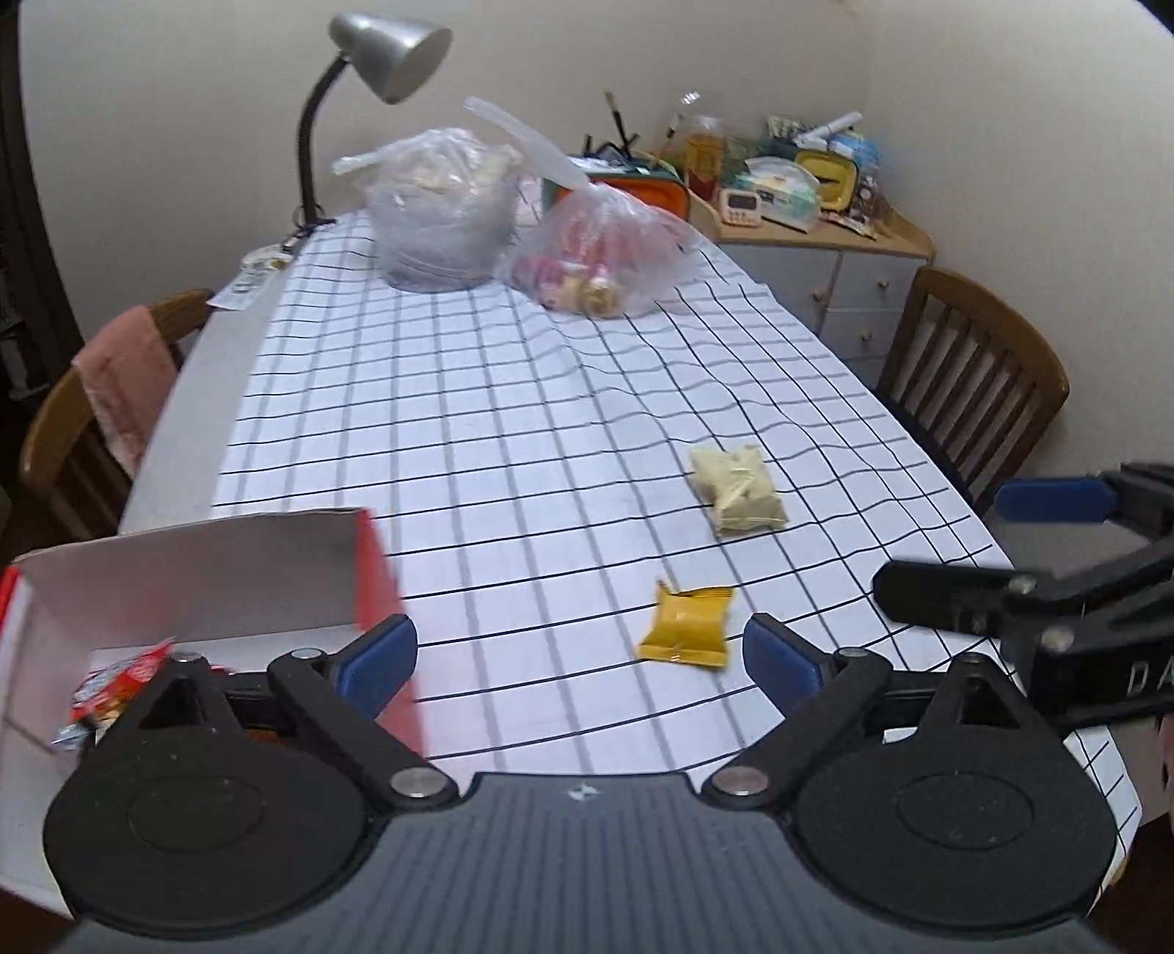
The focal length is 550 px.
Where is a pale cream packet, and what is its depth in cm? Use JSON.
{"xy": [737, 492], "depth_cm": 38.9}
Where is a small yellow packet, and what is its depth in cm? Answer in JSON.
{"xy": [688, 627], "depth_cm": 33.0}
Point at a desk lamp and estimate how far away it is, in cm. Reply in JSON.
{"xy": [382, 52], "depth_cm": 51.1}
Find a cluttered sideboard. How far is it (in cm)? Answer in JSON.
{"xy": [807, 219], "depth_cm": 87.8}
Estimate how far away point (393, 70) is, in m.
0.524
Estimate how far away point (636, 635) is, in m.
0.346
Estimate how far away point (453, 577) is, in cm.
36.9
